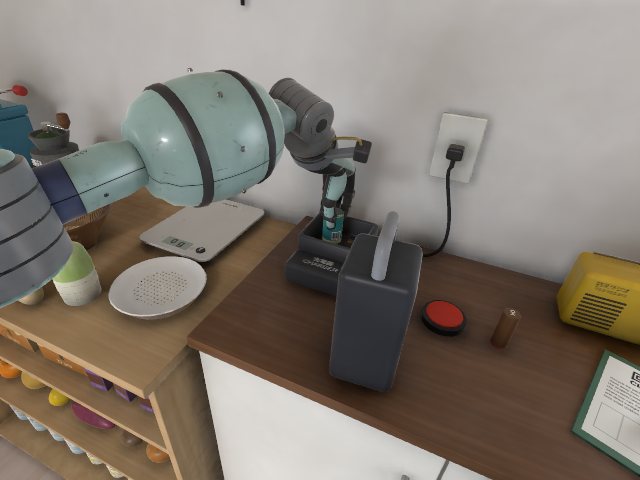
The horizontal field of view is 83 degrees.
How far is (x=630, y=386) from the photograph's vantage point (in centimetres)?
46.6

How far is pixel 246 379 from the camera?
1.658 ft

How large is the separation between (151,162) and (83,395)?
0.67m

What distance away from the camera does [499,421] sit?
1.385 feet

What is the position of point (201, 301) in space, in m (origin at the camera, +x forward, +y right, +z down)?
(0.602, -0.196, 0.102)

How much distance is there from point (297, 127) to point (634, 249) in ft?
1.87

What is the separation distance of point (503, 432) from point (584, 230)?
1.220 ft

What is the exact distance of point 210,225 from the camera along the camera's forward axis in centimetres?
76.6

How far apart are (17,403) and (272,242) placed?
2.952ft

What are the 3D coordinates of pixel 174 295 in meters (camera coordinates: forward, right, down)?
(0.593, -0.237, 0.090)

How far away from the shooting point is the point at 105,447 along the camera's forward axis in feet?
3.03

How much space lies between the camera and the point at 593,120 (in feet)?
1.70

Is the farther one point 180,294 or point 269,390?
point 180,294

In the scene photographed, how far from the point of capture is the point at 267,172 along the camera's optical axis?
0.37 metres

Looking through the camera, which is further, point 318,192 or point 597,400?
point 318,192

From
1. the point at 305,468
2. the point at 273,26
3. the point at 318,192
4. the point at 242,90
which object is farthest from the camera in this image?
the point at 318,192

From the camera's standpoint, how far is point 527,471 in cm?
37.8

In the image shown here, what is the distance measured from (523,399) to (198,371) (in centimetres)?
47.3

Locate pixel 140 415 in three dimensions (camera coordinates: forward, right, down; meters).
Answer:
(0.712, -0.351, 0.343)

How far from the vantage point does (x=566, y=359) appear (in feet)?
1.65

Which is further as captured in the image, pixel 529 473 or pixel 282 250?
pixel 282 250

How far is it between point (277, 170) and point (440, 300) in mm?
427

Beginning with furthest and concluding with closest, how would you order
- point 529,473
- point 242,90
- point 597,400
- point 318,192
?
1. point 318,192
2. point 597,400
3. point 529,473
4. point 242,90
